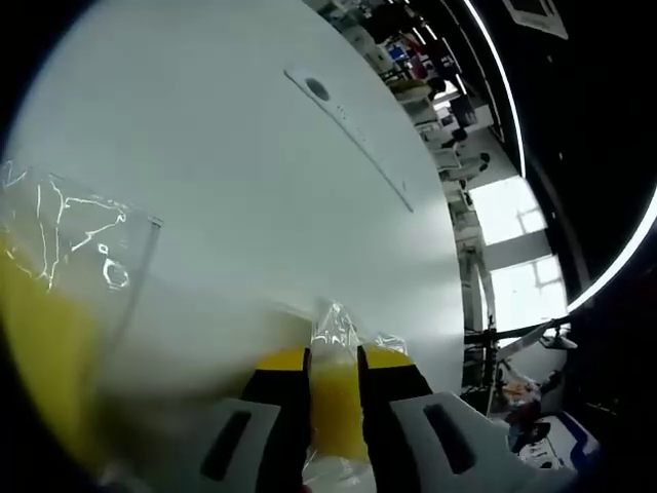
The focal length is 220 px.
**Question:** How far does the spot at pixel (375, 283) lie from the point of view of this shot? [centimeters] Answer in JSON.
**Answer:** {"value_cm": 20.1}

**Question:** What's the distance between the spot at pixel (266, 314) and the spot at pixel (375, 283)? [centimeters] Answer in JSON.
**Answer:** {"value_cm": 11.9}

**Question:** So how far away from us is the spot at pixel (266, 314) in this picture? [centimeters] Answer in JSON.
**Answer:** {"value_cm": 11.0}

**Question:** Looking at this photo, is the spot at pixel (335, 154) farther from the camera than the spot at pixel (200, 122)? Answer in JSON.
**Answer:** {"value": true}

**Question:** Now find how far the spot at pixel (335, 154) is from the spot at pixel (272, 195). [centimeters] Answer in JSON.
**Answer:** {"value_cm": 10.1}

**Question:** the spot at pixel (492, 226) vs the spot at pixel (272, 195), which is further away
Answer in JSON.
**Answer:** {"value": "spot at pixel (492, 226)"}

